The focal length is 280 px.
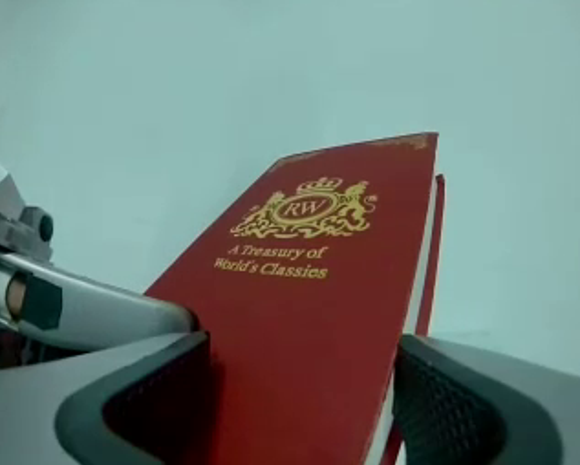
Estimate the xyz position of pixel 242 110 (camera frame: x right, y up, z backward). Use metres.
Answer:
(-0.129, 0.322, -0.686)

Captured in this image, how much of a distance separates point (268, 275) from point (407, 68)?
2.408ft

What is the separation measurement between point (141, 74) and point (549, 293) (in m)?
1.401

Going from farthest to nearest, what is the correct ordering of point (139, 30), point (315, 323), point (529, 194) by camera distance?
point (139, 30) > point (529, 194) > point (315, 323)

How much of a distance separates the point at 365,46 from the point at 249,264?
0.740 m

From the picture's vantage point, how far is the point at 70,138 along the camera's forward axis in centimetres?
80.5

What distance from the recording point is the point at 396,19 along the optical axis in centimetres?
59.5

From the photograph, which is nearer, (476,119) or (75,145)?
(476,119)

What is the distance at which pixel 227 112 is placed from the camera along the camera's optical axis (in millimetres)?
692

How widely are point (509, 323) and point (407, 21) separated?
3.000ft

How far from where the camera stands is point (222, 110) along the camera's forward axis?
69.4cm

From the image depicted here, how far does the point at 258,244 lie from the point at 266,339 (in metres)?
0.051

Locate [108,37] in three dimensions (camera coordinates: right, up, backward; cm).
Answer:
(-63.5, 65.2, -71.9)

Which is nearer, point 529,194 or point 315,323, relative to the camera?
point 315,323

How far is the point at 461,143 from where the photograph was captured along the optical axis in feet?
2.021

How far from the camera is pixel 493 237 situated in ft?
2.084

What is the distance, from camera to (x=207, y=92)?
0.695 metres

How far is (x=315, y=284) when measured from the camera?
116 mm

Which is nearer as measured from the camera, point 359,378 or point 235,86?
point 359,378

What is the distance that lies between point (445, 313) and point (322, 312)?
0.750 m

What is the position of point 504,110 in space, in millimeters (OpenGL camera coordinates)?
(574, 318, -575)

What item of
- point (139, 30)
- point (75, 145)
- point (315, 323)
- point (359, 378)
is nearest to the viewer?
point (359, 378)

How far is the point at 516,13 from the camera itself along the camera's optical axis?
0.510 m
